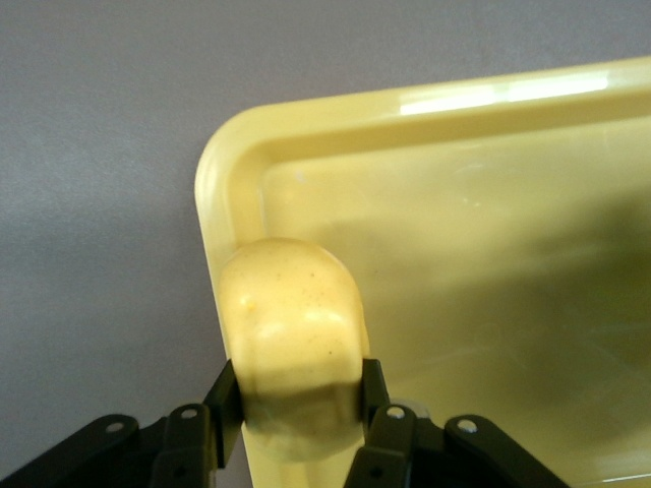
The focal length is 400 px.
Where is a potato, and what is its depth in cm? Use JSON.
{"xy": [292, 325], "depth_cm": 13.3}
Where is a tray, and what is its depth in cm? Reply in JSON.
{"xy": [458, 245], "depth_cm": 21.2}
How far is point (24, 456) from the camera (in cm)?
22.9
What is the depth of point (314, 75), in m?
0.19
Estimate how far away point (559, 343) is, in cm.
22.3
